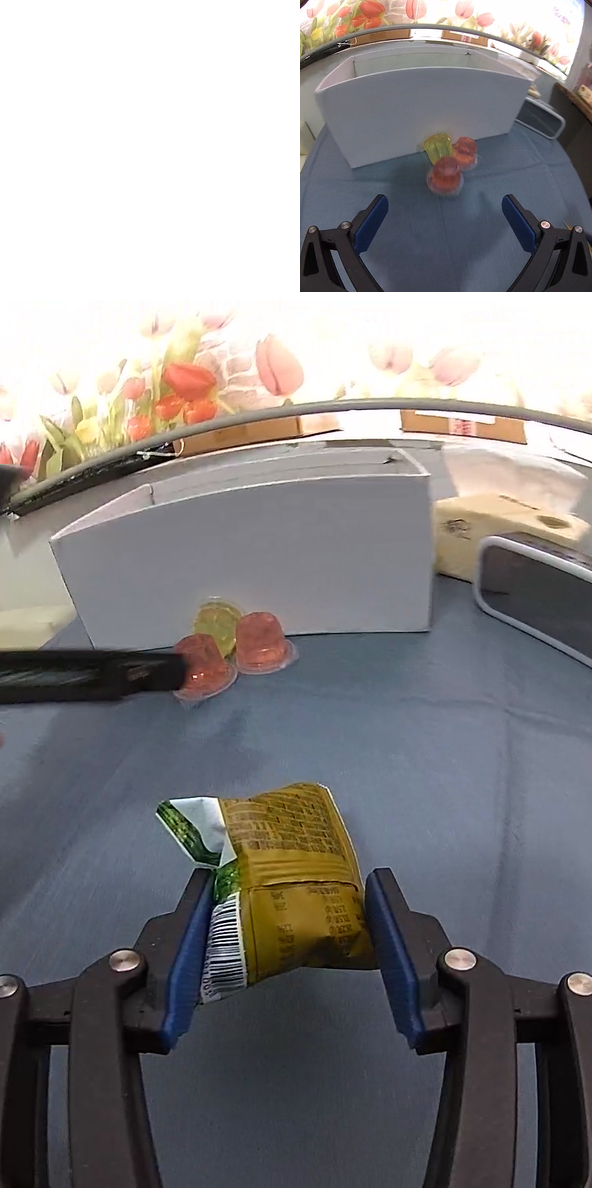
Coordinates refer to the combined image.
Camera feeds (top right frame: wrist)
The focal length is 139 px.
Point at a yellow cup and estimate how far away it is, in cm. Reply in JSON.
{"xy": [438, 148], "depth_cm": 17.2}
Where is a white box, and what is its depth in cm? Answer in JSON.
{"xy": [415, 107], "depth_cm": 13.7}
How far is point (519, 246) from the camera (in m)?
0.12
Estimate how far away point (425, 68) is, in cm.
10.6
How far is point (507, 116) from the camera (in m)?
0.21
